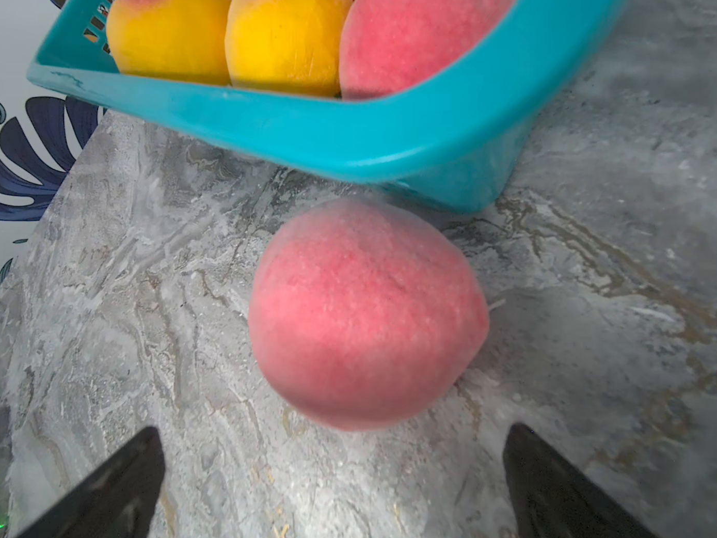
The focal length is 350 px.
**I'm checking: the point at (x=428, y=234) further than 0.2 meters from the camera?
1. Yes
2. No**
2

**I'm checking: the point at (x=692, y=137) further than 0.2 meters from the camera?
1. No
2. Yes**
1

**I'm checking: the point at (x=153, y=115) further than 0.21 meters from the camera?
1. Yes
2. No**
2

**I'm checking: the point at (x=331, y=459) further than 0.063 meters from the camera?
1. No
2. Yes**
2

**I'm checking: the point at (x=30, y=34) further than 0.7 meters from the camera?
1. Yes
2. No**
2

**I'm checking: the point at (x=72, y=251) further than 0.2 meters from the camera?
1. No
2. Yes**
2

